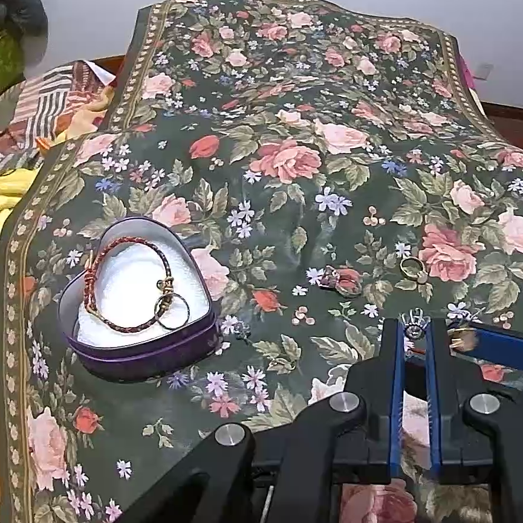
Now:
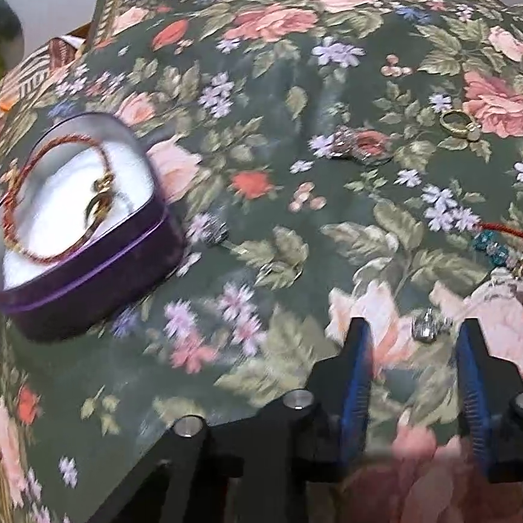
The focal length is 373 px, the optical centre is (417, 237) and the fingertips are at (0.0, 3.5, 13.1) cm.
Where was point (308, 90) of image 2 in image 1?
[309, 231]
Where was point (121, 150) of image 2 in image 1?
[179, 261]
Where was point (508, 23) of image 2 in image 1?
[471, 175]
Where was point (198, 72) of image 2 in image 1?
[227, 194]
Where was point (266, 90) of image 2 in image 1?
[279, 225]
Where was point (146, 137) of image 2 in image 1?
[185, 241]
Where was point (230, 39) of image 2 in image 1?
[254, 171]
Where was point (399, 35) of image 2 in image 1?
[381, 188]
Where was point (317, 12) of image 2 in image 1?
[321, 153]
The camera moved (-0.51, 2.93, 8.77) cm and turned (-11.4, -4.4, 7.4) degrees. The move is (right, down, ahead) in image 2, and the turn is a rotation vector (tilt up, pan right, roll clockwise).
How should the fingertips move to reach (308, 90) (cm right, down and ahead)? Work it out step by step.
Match in image 1: (309, 231)
Lens distortion: too large to triangulate
Estimated depth ≈ 18.5 cm
Right of the camera ≈ -5.9 cm
Down from the camera ≈ -8.0 cm
Offset = (right, down, depth) - fingertips = (-5.9, -8.0, 18.5) - (0.0, 3.5, 13.1) = (-5.9, -11.5, 5.4) cm
Would the fingertips close on that exact spot? no
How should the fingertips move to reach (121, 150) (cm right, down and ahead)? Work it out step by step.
Match in image 1: (179, 261)
Lens distortion: too large to triangulate
Estimated depth ≈ 11.7 cm
Right of the camera ≈ -12.5 cm
Down from the camera ≈ -3.7 cm
Offset = (right, down, depth) - fingertips = (-12.5, -3.7, 11.7) - (0.0, 3.5, 13.1) = (-12.5, -7.2, -1.4) cm
Would the fingertips close on that exact spot? no
